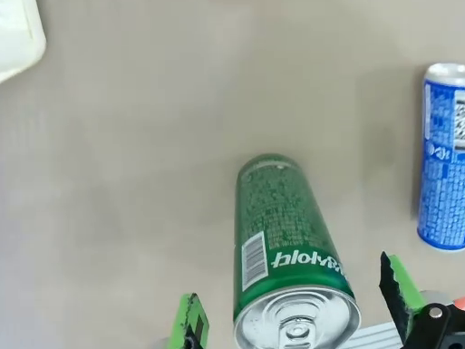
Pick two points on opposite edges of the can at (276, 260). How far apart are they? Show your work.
True span ≈ 4.5 cm
Edges: (235, 260), (338, 260)
Span in the image = 338 - 235 = 103 px
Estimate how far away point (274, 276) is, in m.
0.119
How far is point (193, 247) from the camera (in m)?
0.267
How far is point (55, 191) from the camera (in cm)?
23.2
